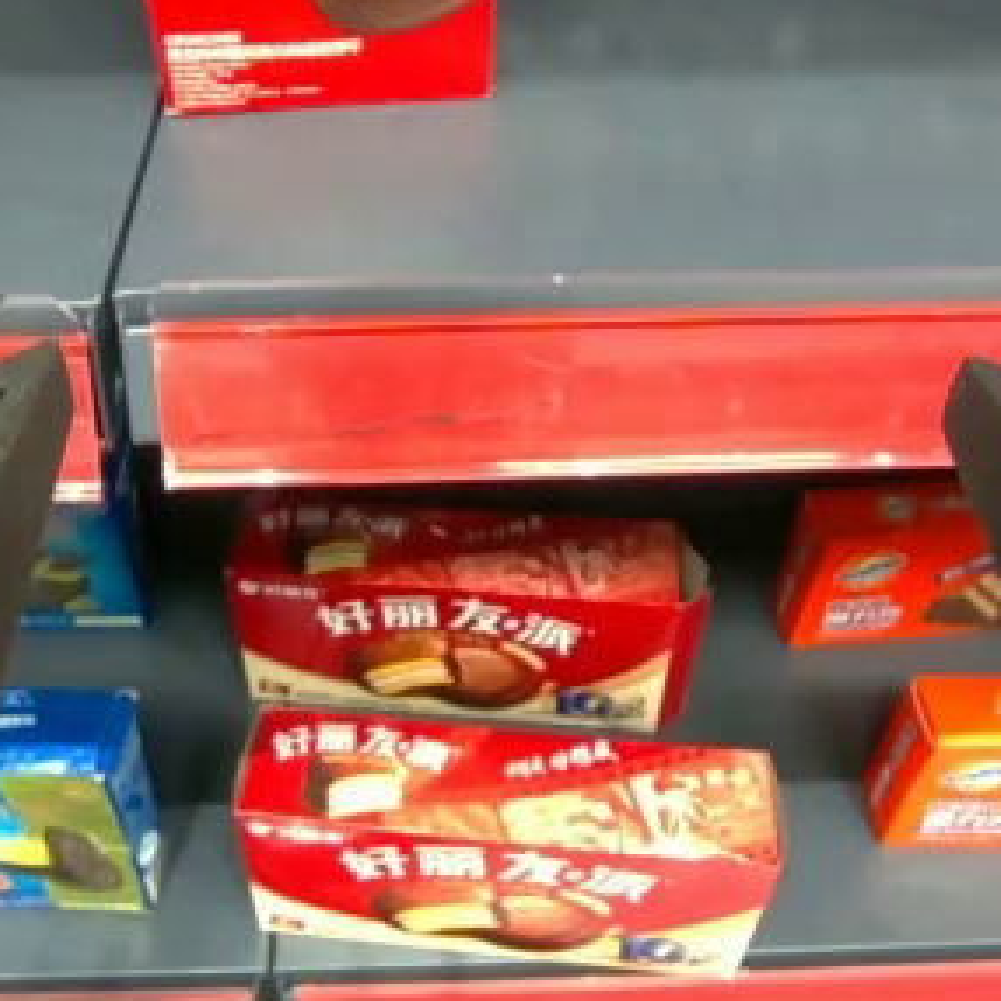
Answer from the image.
A ruler laid along the biscuit box at <554, 845> would read about 22.0 cm.
Measured from the camera, the biscuit box at <554, 845> is 46.2 cm away.
